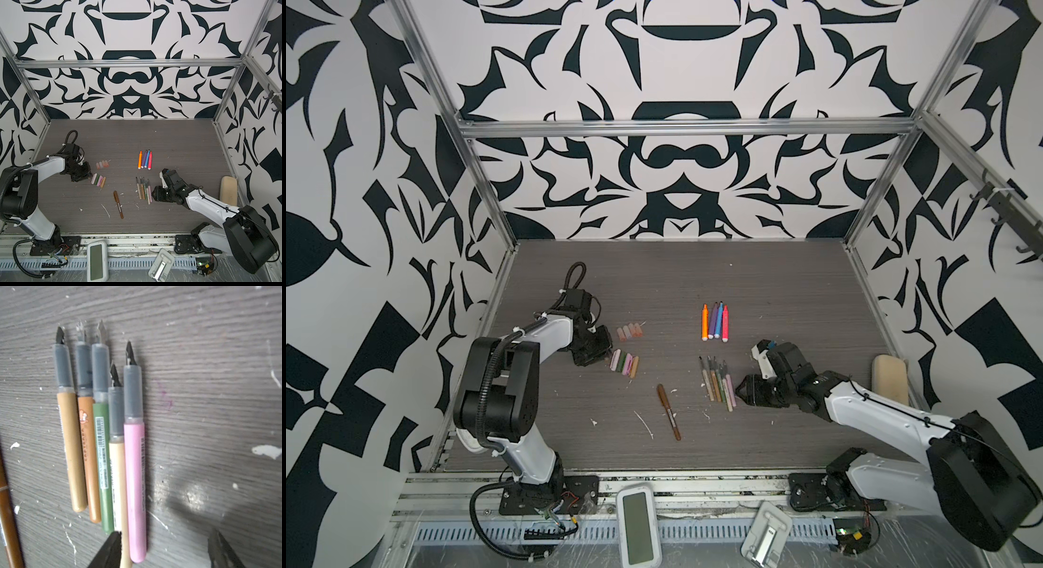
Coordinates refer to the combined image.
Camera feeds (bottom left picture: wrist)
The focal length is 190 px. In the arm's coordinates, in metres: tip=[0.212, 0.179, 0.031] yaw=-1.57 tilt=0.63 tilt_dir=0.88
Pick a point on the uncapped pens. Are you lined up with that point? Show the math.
Uncapped pens: at (105, 450)
Where the gripper would land if it went straight down: (182, 520)
Error right in the picture ≈ -0.047 m
Error up in the picture ≈ 0.036 m
Picture right, in the arm's axes = (cos(yaw), sin(yaw)) = (cos(-1.57), sin(-1.57)) = (0.001, -1.000)
Picture up, in the arm's axes = (-sin(yaw), cos(yaw)) = (1.000, 0.001)
Move = error right · picture right + error up · picture up = -0.047 · (0.001, -1.000) + 0.036 · (1.000, 0.001) = (0.036, 0.047) m
Goal = tip + move = (0.212, 0.179) + (0.036, 0.047) = (0.248, 0.226) m
Distance to move = √(0.036² + 0.047²) = 0.059 m
Lined up (within 0.02 m)? 0.059 ≥ 0.02, so no
